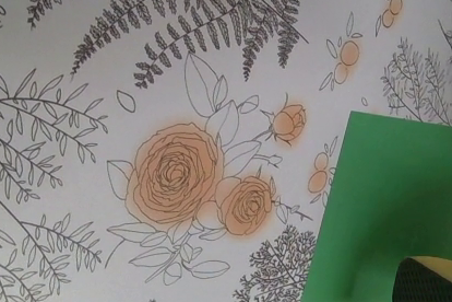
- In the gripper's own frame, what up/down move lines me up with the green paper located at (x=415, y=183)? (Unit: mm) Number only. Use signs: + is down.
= 68
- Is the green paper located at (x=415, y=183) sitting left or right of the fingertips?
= right
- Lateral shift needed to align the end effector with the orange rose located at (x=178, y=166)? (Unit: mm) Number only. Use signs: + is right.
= -3
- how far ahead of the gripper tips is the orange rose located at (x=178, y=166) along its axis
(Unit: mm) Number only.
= 65
